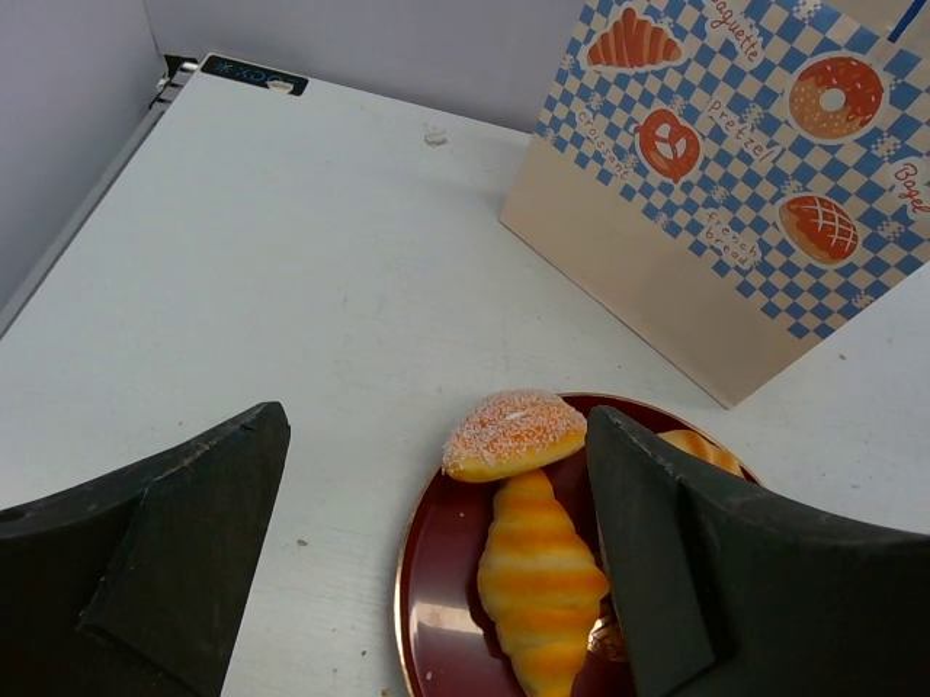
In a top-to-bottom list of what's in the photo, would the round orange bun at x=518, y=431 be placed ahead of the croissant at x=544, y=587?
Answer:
yes
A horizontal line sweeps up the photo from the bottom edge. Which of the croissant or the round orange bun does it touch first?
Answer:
the croissant
